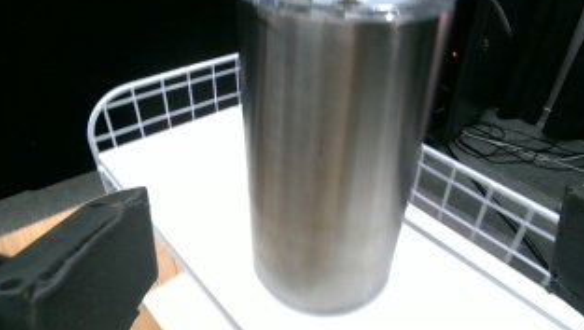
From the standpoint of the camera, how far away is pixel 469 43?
1.551 metres

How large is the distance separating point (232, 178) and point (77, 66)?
1.268 meters

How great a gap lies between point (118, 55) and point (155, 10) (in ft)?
0.642

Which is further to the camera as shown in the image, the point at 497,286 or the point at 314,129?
the point at 497,286

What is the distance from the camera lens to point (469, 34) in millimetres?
1534

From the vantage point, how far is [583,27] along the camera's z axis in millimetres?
1727

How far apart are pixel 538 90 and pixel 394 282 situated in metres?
2.102

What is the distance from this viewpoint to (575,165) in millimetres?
1740

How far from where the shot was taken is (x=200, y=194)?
0.296 meters

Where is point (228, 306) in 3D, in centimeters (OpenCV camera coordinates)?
(-3.4, 7.7, 22.2)

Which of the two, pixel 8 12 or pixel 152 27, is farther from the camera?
pixel 152 27

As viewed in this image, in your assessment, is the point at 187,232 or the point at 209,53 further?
the point at 209,53

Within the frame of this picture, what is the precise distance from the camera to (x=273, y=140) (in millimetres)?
165

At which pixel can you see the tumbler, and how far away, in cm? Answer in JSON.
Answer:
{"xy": [336, 131], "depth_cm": 15.1}

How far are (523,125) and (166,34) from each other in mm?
1737

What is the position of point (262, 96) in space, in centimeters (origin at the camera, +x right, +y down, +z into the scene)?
(-1.1, -2.7, 15.8)

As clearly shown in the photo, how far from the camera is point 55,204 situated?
1.451 metres

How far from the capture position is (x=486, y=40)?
5.180 feet
